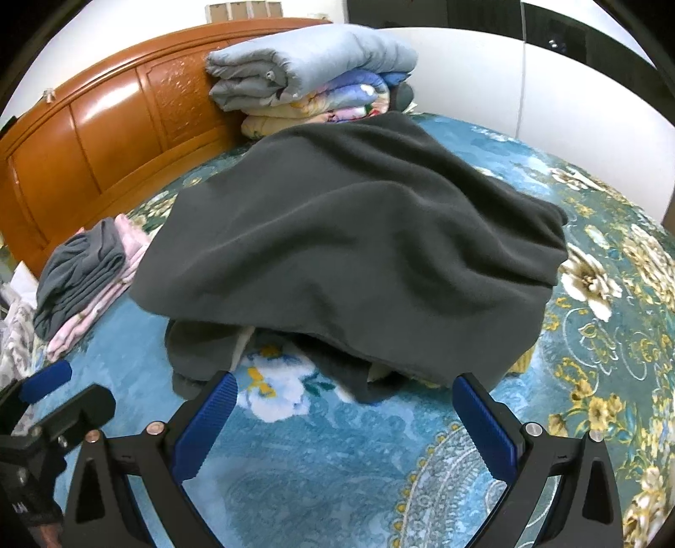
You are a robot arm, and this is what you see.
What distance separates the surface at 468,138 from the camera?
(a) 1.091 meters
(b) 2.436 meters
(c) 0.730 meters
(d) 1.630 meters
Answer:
(c) 0.730 meters
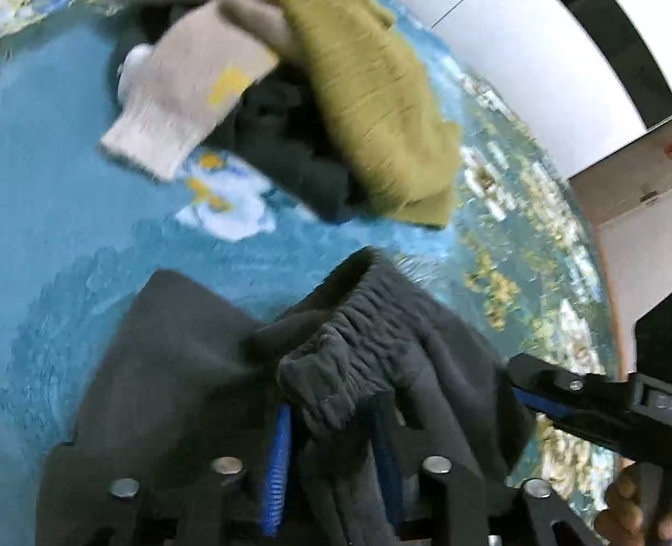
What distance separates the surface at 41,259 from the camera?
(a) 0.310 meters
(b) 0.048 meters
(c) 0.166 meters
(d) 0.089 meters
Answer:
(c) 0.166 meters
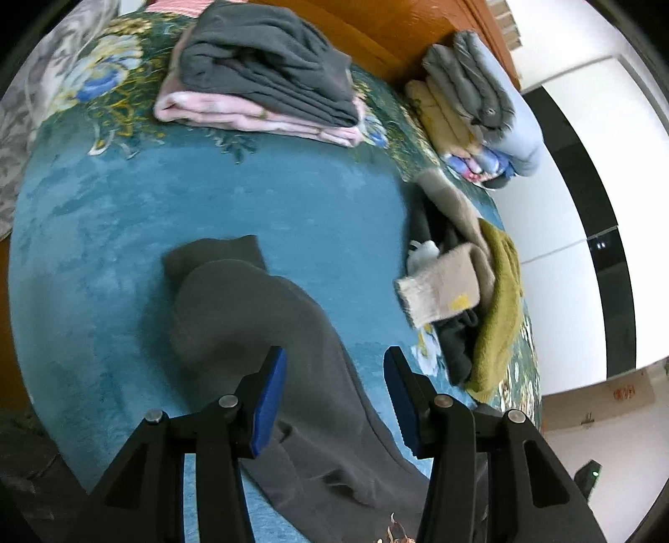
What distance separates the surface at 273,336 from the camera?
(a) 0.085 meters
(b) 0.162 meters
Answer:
(b) 0.162 meters
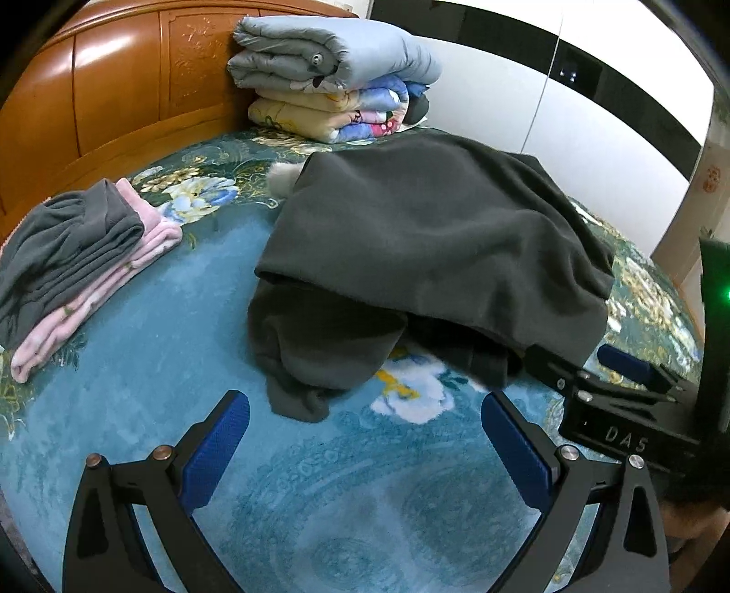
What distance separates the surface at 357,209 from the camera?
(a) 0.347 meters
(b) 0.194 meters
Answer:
(b) 0.194 meters
